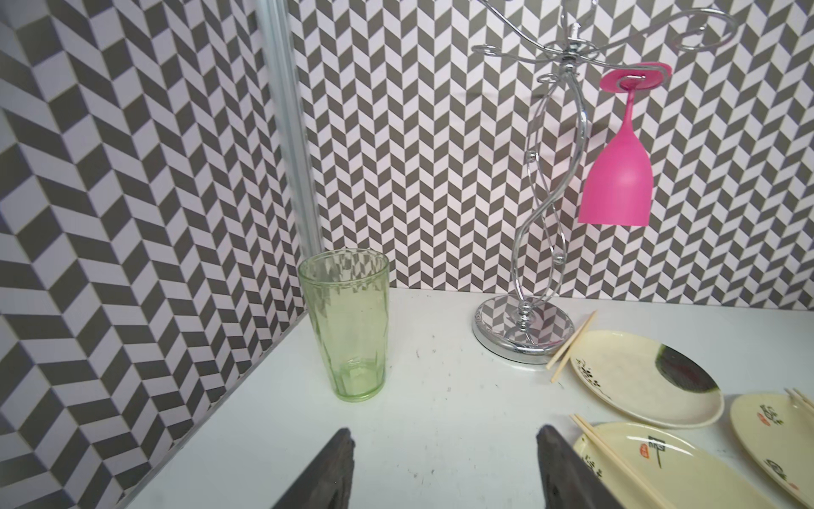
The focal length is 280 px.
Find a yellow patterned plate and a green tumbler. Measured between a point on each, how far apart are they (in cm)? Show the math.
Yellow patterned plate: at (634, 372), depth ≈ 36.2 cm
Green tumbler: at (354, 303), depth ≈ 27.1 cm
Gap across the image ≈ 34.2 cm
Depth gap = 36.2 - 27.1 = 9.1 cm
Distance = √(gap across the image² + depth gap²) = √(34.2² + 9.1²) = 35.4 cm
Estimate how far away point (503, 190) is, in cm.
49.7
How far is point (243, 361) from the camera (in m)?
0.394
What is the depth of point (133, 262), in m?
0.254
